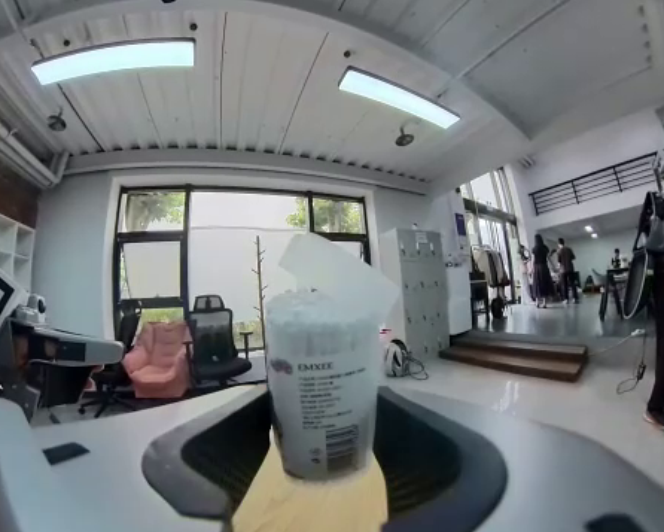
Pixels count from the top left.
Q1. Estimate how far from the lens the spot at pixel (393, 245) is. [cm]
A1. 293.8 centimeters

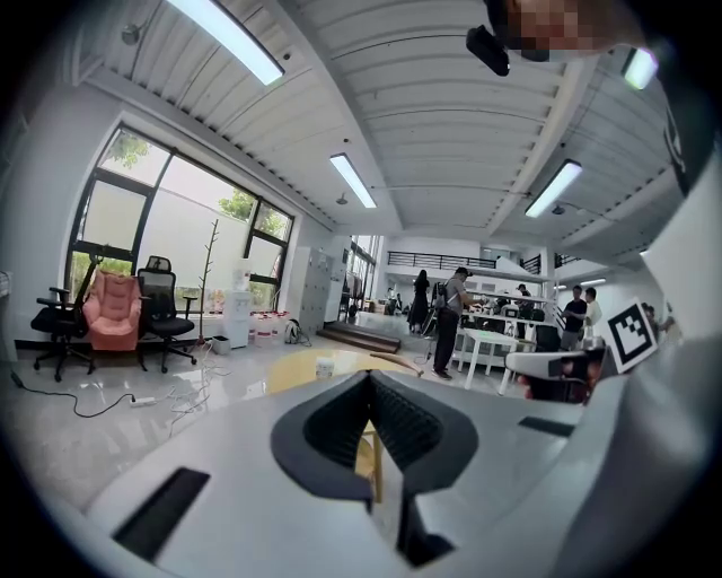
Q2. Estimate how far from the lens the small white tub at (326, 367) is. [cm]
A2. 59.1 centimeters

